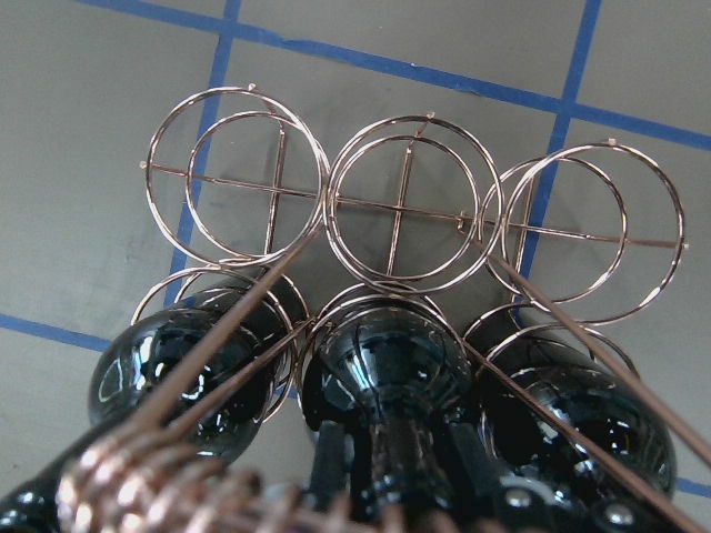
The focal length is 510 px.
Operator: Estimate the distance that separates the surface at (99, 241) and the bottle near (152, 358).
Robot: 0.202 m
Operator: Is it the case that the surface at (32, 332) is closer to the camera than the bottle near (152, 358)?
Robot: no
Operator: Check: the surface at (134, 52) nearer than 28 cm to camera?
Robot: no
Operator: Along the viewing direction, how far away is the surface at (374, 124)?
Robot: 0.344 m
